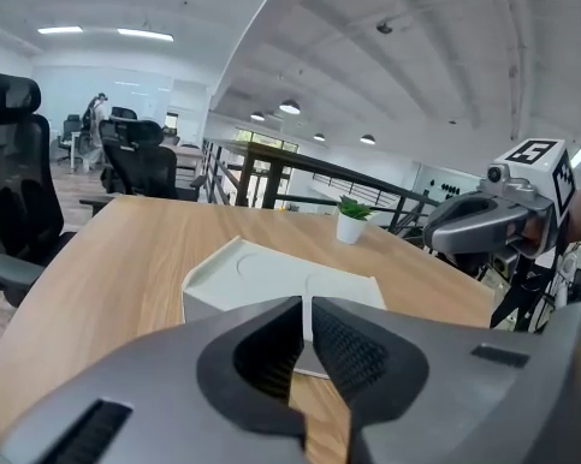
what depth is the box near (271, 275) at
Along the camera's viewing axis, the box near (271, 275) is 0.26 metres out.
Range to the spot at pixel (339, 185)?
The photo places the spot at pixel (339, 185) at a depth of 6.56 metres.
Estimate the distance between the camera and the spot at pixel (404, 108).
The range from the camera to the spot at pixel (404, 108) is 4.60 metres.
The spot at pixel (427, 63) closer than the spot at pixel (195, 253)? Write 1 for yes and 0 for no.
0
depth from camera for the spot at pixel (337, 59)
In camera coordinates, the spot at pixel (337, 59) has a depth of 3.28 metres.
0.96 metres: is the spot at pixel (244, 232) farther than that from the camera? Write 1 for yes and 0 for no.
0
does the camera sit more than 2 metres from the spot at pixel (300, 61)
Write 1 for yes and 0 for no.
1
